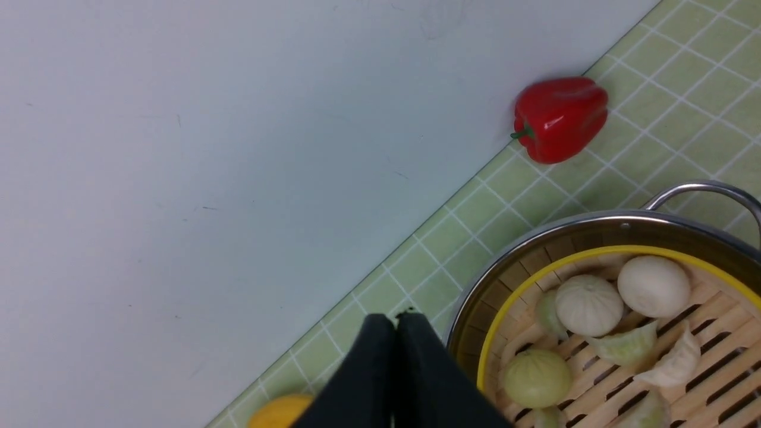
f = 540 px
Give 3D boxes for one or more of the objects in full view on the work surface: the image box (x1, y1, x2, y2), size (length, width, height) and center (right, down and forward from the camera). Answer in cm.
1. red bell pepper: [511, 77, 608, 164], [8.7, 6.0, 7.7], [17.8, -8.6, 52.5] cm

